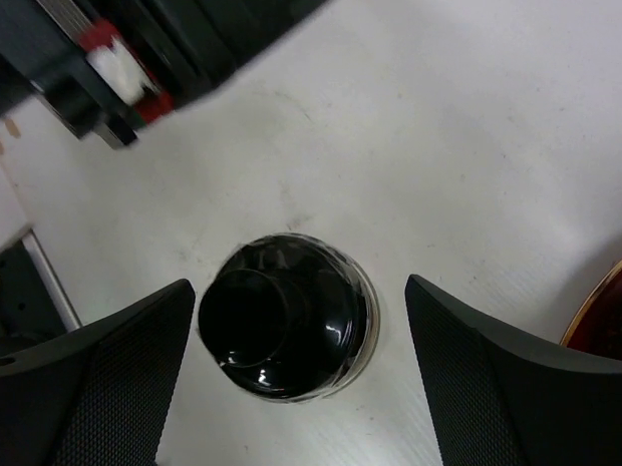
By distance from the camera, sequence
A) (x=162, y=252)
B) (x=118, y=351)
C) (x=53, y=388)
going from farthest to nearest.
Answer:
1. (x=162, y=252)
2. (x=118, y=351)
3. (x=53, y=388)

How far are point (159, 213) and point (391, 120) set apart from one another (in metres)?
0.17

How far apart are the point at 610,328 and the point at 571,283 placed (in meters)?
0.03

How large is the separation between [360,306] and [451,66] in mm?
188

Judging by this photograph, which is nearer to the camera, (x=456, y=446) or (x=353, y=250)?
(x=456, y=446)

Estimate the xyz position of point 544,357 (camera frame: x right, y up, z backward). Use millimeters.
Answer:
(43, -23, -72)

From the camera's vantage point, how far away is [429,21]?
0.26 metres

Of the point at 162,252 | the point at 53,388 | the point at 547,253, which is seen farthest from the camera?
the point at 162,252

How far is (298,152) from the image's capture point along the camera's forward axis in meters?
0.27

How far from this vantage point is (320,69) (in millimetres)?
277

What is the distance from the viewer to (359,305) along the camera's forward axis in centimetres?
14.3

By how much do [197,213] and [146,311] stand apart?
172 mm

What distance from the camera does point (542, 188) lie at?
223 millimetres

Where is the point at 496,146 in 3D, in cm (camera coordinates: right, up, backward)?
(11.1, 5.2, -23.5)

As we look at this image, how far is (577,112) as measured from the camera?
0.23 m

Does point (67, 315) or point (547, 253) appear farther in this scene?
point (67, 315)

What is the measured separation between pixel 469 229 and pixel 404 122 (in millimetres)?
80

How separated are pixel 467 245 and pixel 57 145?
324mm

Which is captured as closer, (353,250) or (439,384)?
(439,384)

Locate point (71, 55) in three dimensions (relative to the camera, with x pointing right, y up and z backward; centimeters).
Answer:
(-4.3, 3.2, -7.0)

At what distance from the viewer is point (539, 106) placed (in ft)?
0.77

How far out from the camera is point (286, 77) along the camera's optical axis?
0.28 m

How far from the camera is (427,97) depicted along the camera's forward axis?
0.25 meters
